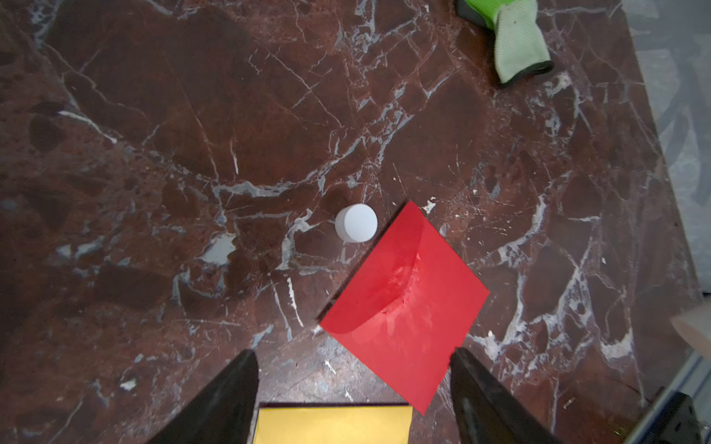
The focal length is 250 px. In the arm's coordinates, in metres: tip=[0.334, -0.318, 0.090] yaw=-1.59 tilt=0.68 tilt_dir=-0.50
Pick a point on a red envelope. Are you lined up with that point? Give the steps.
Red envelope: at (401, 316)
Spot straight below the gripper: (313, 314)
Error right in the image ≈ 0.066 m
Error up in the image ≈ -0.007 m
Image right, in the arm's axes = (cos(yaw), sin(yaw)) = (cos(-1.59), sin(-1.59)) = (-0.019, -1.000)
Image up, in the arm's axes = (-sin(yaw), cos(yaw)) = (1.000, -0.019)
Move = error right · image right + error up · image up = 0.066 · (-0.019, -1.000) + (-0.007) · (1.000, -0.019) = (-0.008, -0.066) m
Goal = tip + move = (0.334, -0.318) + (-0.008, -0.066) = (0.326, -0.384) m
Length of the move = √((-0.008)² + (-0.066)²) = 0.066 m
Lined up (within 0.02 m)? 0.066 ≥ 0.02, so no
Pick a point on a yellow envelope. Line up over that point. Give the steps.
Yellow envelope: at (312, 424)
Spot straight below the gripper: (313, 314)
Error right in the image ≈ 0.000 m
Error up in the image ≈ -0.065 m
Image right, in the arm's axes = (cos(yaw), sin(yaw)) = (cos(-1.59), sin(-1.59)) = (-0.019, -1.000)
Image up, in the arm's axes = (-sin(yaw), cos(yaw)) = (1.000, -0.019)
Move = error right · image right + error up · image up = 0.000 · (-0.019, -1.000) + (-0.065) · (1.000, -0.019) = (-0.065, 0.001) m
Goal = tip + move = (0.334, -0.318) + (-0.065, 0.001) = (0.269, -0.317) m
Length of the move = √((-0.065)² + 0.001²) = 0.065 m
Lined up before moving (within 0.02 m)? 0.065 ≥ 0.02, so no
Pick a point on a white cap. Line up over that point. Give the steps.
White cap: at (356, 219)
Spot straight below the gripper: (313, 314)
Error right in the image ≈ 0.022 m
Error up in the image ≈ 0.058 m
Image right, in the arm's axes = (cos(yaw), sin(yaw)) = (cos(-1.59), sin(-1.59)) = (-0.019, -1.000)
Image up, in the arm's axes = (-sin(yaw), cos(yaw)) = (1.000, -0.019)
Move = error right · image right + error up · image up = 0.022 · (-0.019, -1.000) + 0.058 · (1.000, -0.019) = (0.058, -0.023) m
Goal = tip + move = (0.334, -0.318) + (0.058, -0.023) = (0.392, -0.341) m
Length of the move = √(0.058² + (-0.023)²) = 0.062 m
Lined up before moving (within 0.02 m)? 0.062 ≥ 0.02, so no
